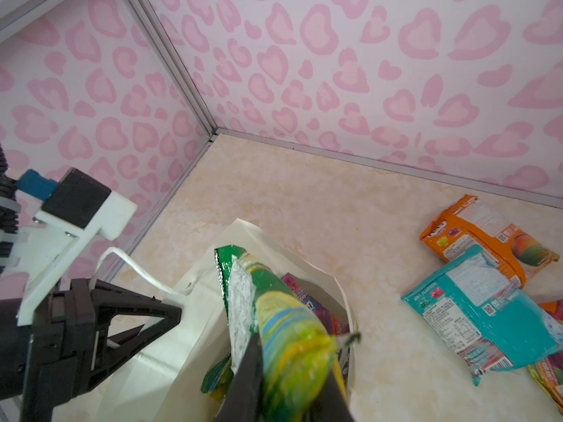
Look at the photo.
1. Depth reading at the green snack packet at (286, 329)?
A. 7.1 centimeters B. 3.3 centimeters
A
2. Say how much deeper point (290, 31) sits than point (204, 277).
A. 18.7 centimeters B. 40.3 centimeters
A
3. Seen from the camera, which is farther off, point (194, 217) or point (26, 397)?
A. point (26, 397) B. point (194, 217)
B
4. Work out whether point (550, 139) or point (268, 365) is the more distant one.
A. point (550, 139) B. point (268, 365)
A
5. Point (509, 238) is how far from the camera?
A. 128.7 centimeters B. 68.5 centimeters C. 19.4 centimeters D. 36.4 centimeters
D
